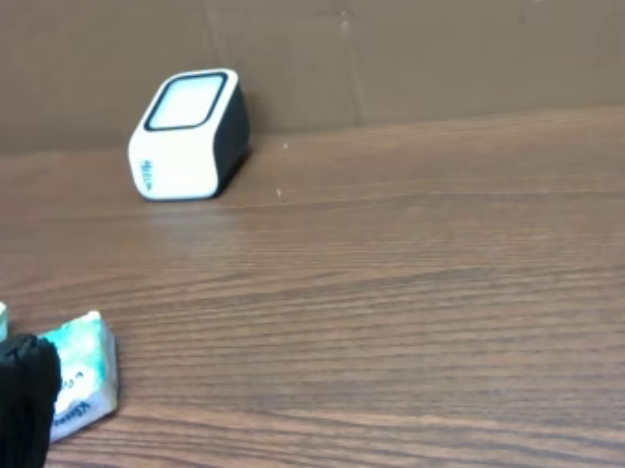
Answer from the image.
To line up with the teal packet, the gripper must shift left.
The approach depth from the fingertips to the teal packet is about 0.207 meters.
